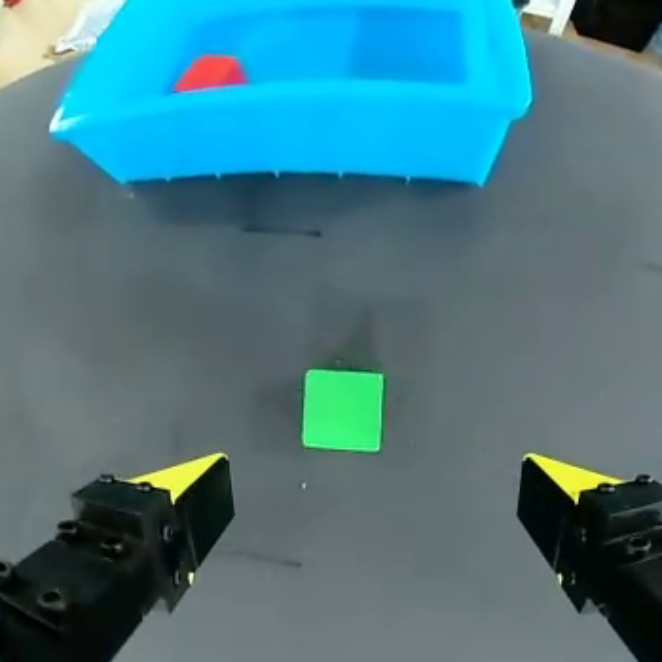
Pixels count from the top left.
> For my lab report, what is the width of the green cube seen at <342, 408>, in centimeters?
2.9 centimeters
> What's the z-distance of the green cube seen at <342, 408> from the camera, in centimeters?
14.3 centimeters
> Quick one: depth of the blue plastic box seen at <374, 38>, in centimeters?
21.1 centimeters
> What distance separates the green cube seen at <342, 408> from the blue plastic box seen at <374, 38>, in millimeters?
224 millimeters
